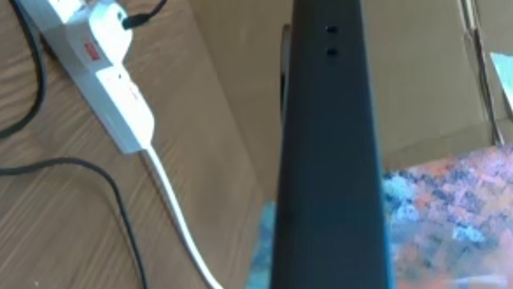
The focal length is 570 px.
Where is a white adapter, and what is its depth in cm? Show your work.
Location: (88, 37)
Edges: (63, 64), (121, 24)
Apparent size = √((121 - 63)² + (64 - 24)²) = 70 px
Physical size ≈ 6.1 cm
Distance from the camera = focal length × physical size / apparent size = 570 × 6.1 / 70 = 49.7 cm
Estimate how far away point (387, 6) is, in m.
0.94
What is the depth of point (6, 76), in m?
0.42
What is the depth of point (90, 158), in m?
0.51
